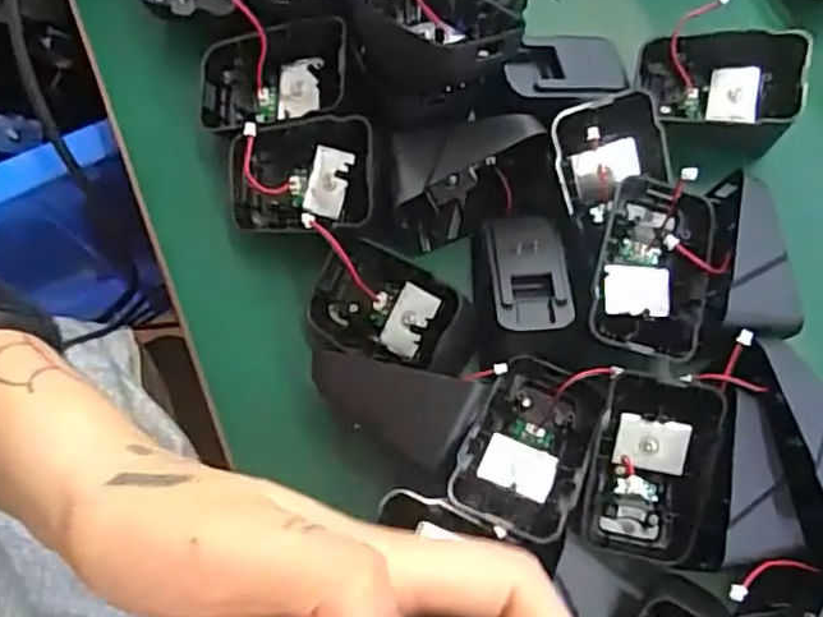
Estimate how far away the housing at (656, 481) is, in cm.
29.2
